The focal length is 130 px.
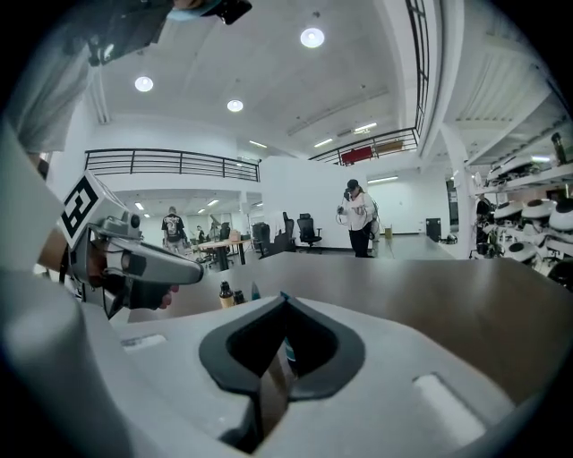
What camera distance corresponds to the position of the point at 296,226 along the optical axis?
421.7cm

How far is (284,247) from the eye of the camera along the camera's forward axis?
2.25 metres

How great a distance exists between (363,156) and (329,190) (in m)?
2.26

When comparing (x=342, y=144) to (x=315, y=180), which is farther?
(x=342, y=144)

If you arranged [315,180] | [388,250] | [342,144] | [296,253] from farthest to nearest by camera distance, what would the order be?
[342,144] > [315,180] > [388,250] > [296,253]

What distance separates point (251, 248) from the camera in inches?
199.90

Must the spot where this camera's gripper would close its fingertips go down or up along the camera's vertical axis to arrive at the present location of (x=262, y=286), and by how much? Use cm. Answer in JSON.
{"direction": "down", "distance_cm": 12.0}

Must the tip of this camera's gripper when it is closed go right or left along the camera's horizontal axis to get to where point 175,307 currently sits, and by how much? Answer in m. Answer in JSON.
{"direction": "left", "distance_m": 0.308}

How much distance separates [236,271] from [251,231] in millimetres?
4328

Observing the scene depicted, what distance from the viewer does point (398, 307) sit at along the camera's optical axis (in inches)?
8.39

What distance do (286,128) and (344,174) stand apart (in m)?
4.94

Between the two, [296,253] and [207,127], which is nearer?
[296,253]

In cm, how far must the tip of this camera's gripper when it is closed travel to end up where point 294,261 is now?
54.6

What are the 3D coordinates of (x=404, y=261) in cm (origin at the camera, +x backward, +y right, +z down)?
(-42.6, 44.8, 11.2)

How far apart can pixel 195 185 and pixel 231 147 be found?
7.559 ft

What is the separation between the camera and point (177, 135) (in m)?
3.08

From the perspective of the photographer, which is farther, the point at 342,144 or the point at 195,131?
the point at 342,144

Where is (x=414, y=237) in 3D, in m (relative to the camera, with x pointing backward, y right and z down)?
(-3.595, 4.266, 0.158)

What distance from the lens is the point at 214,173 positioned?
4089 mm

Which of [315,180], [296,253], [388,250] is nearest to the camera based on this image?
[296,253]

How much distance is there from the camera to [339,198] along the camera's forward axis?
132.72 inches

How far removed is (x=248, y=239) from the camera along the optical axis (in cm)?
206.0

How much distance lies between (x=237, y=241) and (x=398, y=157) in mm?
5053

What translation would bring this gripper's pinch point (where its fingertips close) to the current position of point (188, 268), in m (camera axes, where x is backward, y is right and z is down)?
(-0.020, -0.104, -0.013)

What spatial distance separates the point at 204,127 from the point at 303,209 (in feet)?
15.42

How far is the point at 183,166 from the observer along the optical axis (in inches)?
128.56

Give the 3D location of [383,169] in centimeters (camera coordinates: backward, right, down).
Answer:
(-365.7, 310.0, -207.7)
